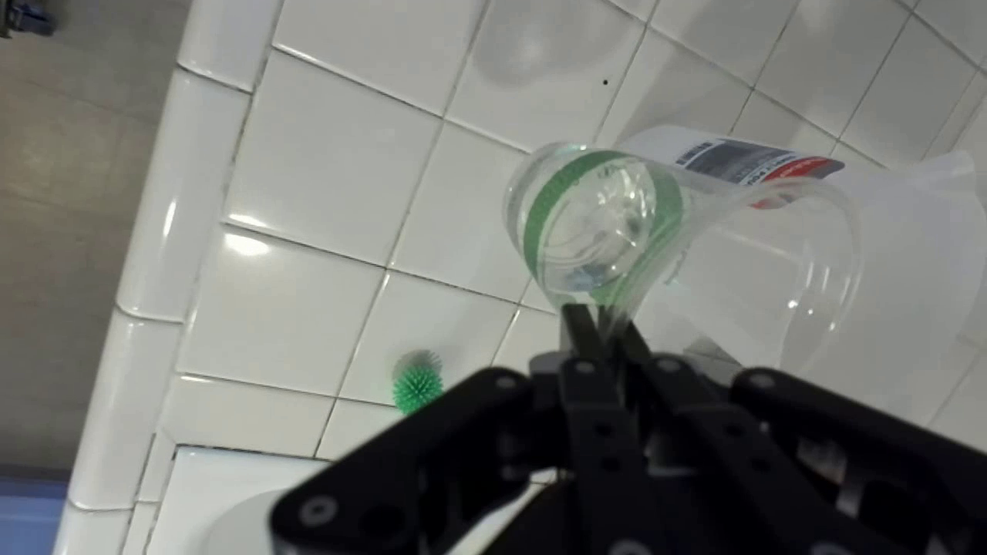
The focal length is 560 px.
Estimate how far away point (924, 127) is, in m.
0.518
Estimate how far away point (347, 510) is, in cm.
8.5
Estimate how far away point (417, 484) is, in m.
0.093
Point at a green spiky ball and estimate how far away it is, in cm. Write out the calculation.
Pixel: (417, 388)
Opposite edges: (393, 400), (437, 373)
Apparent size = √((437 - 393)² + (400 - 373)²) = 52 px
Real size ≈ 3.8 cm
Depth = focal length × real size / apparent size = 560 × 3.8 / 52 = 40.9 cm
